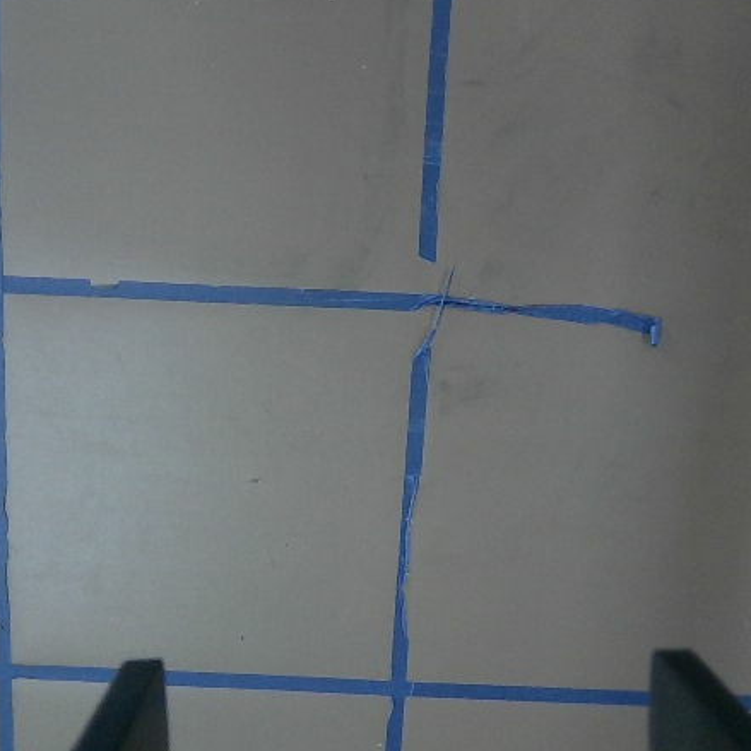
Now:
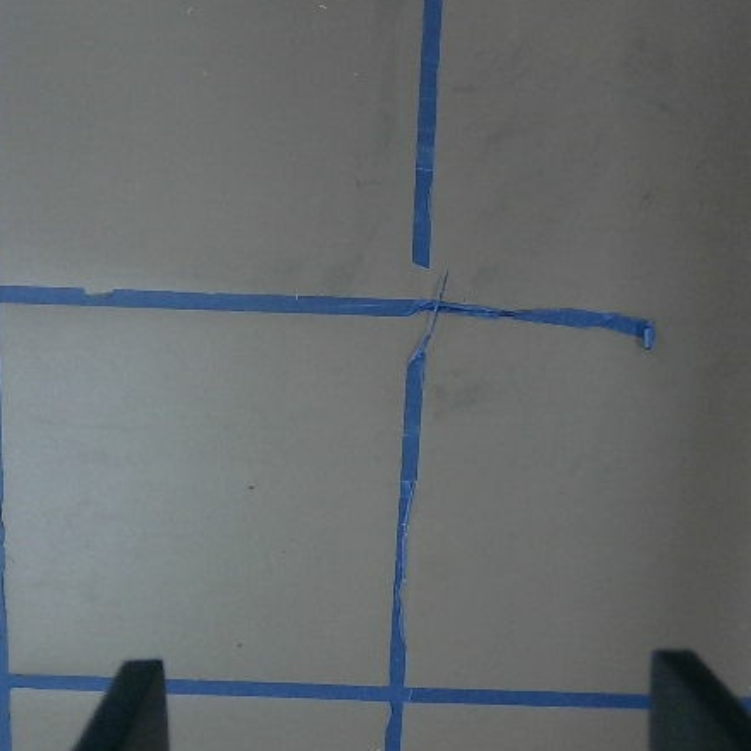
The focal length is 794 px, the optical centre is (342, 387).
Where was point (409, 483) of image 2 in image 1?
[413, 478]
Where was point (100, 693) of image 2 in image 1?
[101, 688]
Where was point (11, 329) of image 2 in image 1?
[16, 319]
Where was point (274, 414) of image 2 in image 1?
[279, 408]
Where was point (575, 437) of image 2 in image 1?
[580, 433]
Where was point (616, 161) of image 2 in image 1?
[625, 157]
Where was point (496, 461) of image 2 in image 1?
[501, 456]
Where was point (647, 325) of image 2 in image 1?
[654, 322]
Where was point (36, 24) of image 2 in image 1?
[44, 14]
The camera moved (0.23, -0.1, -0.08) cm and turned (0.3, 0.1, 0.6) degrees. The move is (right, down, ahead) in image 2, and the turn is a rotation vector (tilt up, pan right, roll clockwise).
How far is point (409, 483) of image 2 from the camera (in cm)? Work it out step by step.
Match in image 1: (413, 478)
Lens distortion: small
With the camera's turn undone = (413, 478) rotated by (-0.3, -0.1, -0.6) degrees = (413, 481)
Shift in x = 413 - 409 = 4 px, too small to triangulate
Estimated depth ~ 47.3 cm
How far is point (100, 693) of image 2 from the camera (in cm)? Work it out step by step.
Match in image 1: (101, 688)
Lens distortion: small
With the camera's turn undone = (101, 688) rotated by (-0.3, -0.1, -0.6) degrees = (102, 695)
Shift in x = 102 - 100 = 2 px, too small to triangulate
Estimated depth ~ 49.7 cm
